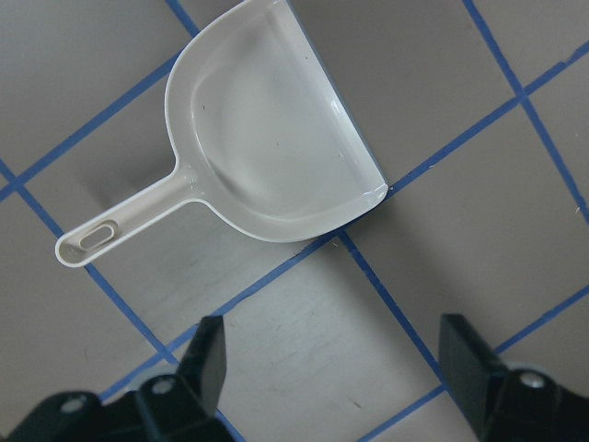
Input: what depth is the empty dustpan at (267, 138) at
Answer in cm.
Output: 44.4 cm.
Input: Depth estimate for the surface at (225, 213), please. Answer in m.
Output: 0.402 m.
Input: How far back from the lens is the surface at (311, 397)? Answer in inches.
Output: 19.9 in.
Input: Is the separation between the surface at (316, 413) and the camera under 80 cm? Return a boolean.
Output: True
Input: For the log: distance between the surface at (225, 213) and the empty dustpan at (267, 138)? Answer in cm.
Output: 9.5 cm.
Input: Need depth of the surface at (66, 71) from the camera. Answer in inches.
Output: 16.7 in.
